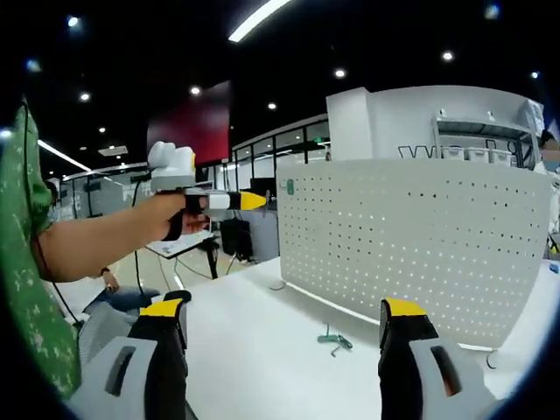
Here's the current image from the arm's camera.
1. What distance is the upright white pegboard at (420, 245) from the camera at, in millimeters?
268 millimeters
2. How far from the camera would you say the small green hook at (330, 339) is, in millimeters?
323 millimeters
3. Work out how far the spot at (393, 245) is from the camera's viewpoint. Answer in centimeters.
31.2 centimeters
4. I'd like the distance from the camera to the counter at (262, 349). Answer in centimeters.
31.2 centimeters
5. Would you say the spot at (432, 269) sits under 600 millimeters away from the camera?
yes
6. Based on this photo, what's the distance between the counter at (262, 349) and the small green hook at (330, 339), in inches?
5.7 inches
